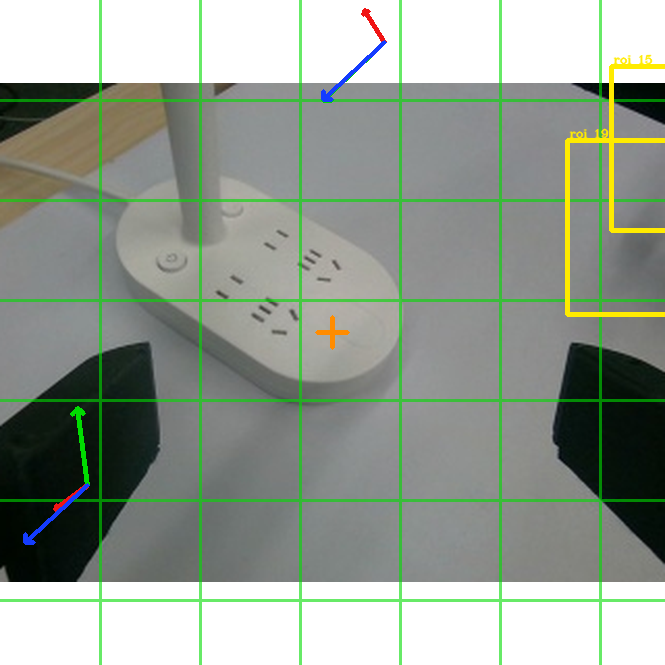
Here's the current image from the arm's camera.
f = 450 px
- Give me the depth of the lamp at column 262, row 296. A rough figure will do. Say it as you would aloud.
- Two hundred forty-seven millimetres
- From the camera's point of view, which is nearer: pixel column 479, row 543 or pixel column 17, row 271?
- Pixel column 479, row 543
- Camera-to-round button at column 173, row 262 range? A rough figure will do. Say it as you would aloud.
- Two hundred forty-six millimetres
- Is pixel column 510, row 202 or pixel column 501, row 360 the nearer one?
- Pixel column 501, row 360
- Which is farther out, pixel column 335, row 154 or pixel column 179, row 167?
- Pixel column 335, row 154
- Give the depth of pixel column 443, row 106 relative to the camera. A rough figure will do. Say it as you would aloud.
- Four hundred twenty-two millimetres
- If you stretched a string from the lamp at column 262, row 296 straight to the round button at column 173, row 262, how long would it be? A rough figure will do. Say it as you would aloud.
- Fifty-three millimetres
